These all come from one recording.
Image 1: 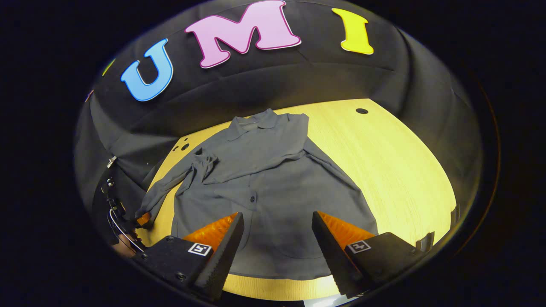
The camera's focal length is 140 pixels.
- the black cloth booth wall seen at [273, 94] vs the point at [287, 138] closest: The point at [287, 138].
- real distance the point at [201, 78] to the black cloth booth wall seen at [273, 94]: 31 centimeters.
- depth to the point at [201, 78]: 39 centimeters.
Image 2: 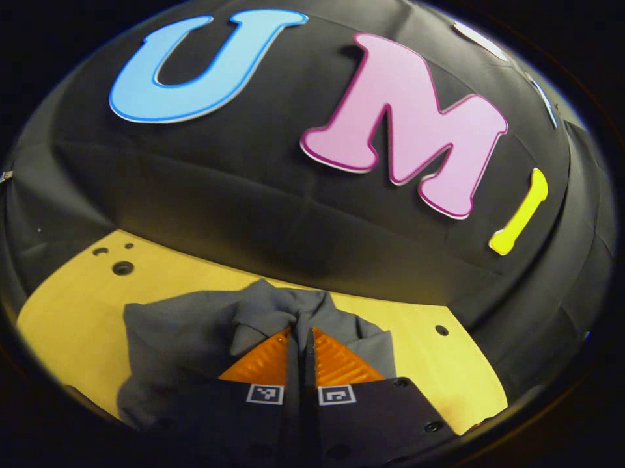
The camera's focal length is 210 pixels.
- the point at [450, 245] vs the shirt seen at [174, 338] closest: The shirt seen at [174, 338].
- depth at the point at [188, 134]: 24 centimeters.
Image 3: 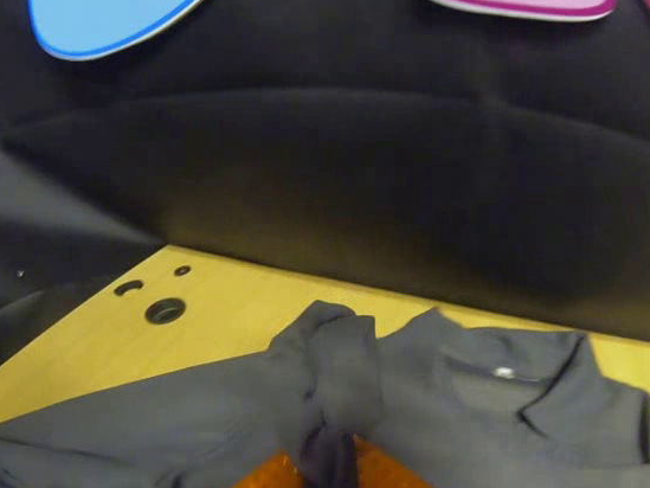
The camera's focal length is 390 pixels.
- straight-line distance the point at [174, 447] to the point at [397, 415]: 18 centimeters.
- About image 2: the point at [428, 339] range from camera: 38 centimeters.
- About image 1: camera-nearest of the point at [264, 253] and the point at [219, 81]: The point at [264, 253].
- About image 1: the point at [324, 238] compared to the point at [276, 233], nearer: The point at [324, 238].
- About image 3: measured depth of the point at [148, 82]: 29 centimeters.
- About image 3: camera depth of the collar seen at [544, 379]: 28 centimeters.
